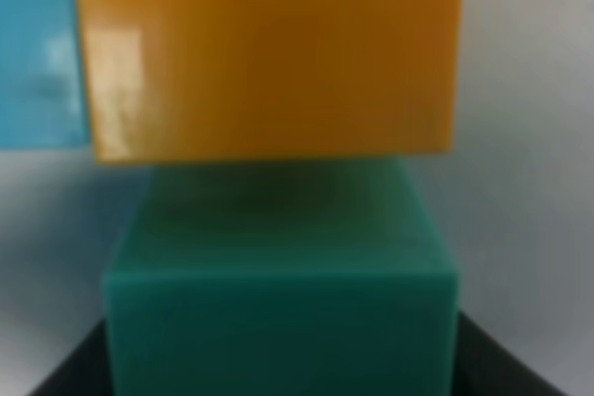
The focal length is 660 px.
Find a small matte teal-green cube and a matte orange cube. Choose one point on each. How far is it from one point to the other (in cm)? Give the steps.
Small matte teal-green cube: at (279, 310), depth ≈ 7.3 cm
Matte orange cube: at (268, 15), depth ≈ 6.8 cm
Difference in the image plane ≈ 3.2 cm
Depth difference = 7.3 − 6.8 = 0.5 cm
Straight-line distance = √(difference in the image plane² + depth difference²) = √(3.2² + 0.5²) = 3.2 cm
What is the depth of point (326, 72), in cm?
7.0
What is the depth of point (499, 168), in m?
0.11
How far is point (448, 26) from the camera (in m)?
0.07
